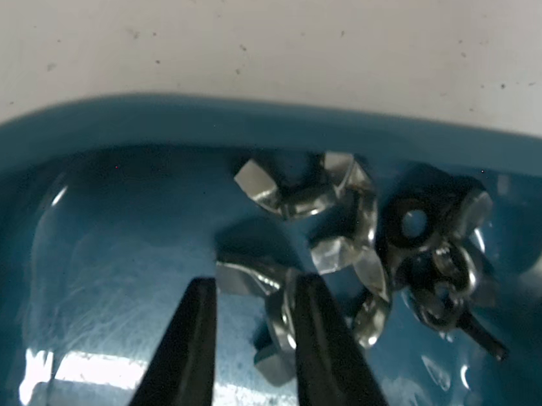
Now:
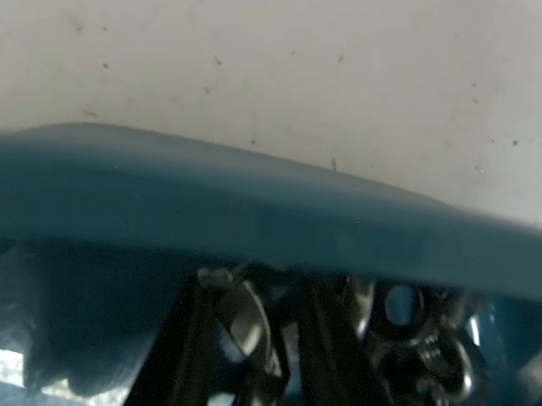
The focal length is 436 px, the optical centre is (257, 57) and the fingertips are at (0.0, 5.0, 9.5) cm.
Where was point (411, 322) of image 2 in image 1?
[422, 234]
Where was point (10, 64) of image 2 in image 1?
[88, 69]
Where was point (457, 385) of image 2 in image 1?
[465, 283]
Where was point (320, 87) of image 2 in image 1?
[328, 58]
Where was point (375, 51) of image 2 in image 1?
[371, 24]
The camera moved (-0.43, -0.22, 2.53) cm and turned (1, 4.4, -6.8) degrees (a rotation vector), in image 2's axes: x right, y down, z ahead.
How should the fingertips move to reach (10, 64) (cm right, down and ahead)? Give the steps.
Same point in image 1: (88, 69)
Lens distortion: small
Corrected for the turn = (88, 69) rotated by (-1, -4.4, 6.8) degrees = (48, 54)
Shift in x = 48 - 10 = 38 px
Pixels from centre = 48 - 257 = -209 px
Depth = (focal length · move right - pixels from centre · move ahead) / shift = (436 · (-0.43) - (-209) · 2.53) / 38 = (-187.48 - (-528.77)) / 38 = 341.29 / 38 = 9.0 cm
Right of the camera = (x - centre x) · depth / focal length = (10 - 257) · 9.0 / 436 = -5.1 cm
Down from the camera = (y - centre y) · depth / focal length = (64 - 57) · 9.0 / 436 = 0.1 cm
Offset = (right, down, depth) - fingertips = (-5.1, 0.1, 9.0) - (0.0, 5.0, 9.5) = (-5.1, -4.9, -0.5) cm
Between the fingers? no
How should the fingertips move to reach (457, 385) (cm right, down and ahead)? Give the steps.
Same point in image 1: (465, 283)
Lens distortion: small
Corrected for the turn = (465, 283) rotated by (-1, -4.4, 6.8) degrees = (399, 306)
Shift in y = 306 - 385 = -79 px
Pixels from centre = 306 - 57 = 249 px
Depth = (focal length · move down - pixels from centre · move ahead) / shift = (436 · (-0.22) - 249 · 2.53) / (-79) = (-95.92 - 629.97) / (-79) = -725.89 / (-79) = 9.2 cm
Right of the camera ≈ 4.2 cm
Down from the camera ≈ 6.5 cm
Offset = (right, down, depth) - fingertips = (4.2, 6.5, 9.2) - (0.0, 5.0, 9.5) = (4.2, 1.5, -0.3) cm
Between the fingers? maybe
